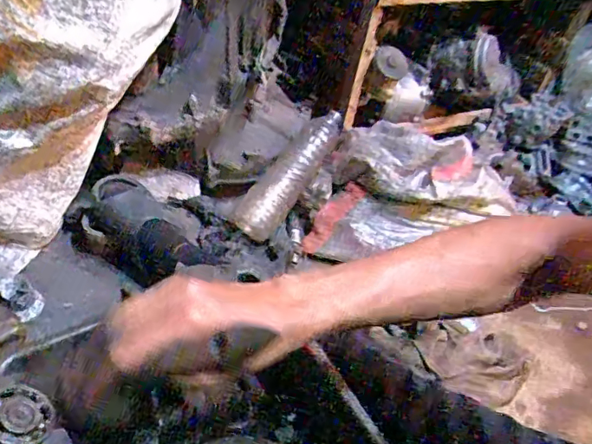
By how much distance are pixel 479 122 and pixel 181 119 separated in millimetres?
696

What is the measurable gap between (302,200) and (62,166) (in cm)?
44.5

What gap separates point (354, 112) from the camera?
3.735 ft

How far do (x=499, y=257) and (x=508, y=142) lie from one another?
863 mm

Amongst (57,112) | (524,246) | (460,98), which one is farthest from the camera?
(460,98)

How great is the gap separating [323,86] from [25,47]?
0.63m

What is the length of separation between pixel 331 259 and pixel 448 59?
20.00 inches

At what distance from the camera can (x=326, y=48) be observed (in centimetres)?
103.5

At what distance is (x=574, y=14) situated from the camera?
120.4 centimetres

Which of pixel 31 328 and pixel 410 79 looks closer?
pixel 31 328

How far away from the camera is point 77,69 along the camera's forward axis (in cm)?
64.1

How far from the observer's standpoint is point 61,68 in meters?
0.63

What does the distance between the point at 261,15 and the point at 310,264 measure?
467 millimetres

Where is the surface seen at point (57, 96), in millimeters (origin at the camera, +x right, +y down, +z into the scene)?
(-322, -169, 663)

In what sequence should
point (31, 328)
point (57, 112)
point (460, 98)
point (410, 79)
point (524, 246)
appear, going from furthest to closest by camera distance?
point (460, 98) → point (410, 79) → point (31, 328) → point (57, 112) → point (524, 246)

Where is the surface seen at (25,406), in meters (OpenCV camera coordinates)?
(-0.127, 0.086, 0.228)

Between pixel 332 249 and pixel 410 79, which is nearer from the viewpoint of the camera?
pixel 332 249

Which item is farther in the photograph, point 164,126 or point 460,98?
point 460,98

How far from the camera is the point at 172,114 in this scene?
91.4 cm

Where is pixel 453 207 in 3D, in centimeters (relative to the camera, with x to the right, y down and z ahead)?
(29.7, -2.7, 98.7)

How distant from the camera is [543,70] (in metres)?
1.28

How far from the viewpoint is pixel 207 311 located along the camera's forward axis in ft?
0.93

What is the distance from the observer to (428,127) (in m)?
1.22
